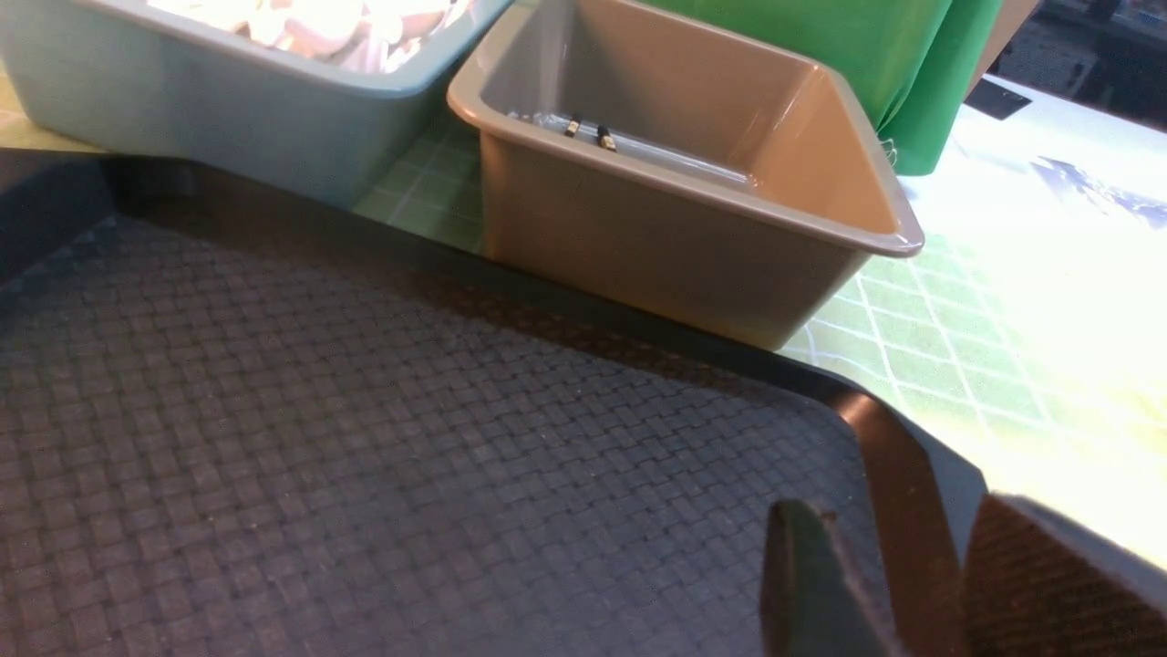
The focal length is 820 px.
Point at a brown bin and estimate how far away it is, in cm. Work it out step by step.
Position in the image: (715, 224)
Edge pixels: (449, 93), (919, 247)
Apparent size = √((919 - 449)² + (247 - 93)²) = 495 px
Actual size ≈ 22.2 cm
Depth = focal length · actual size / apparent size = 820 · 22.2 / 495 = 36.8 cm
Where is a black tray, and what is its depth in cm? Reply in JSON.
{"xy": [366, 450], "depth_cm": 30.7}
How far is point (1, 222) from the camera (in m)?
0.32
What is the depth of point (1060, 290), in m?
0.64
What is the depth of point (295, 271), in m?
0.38
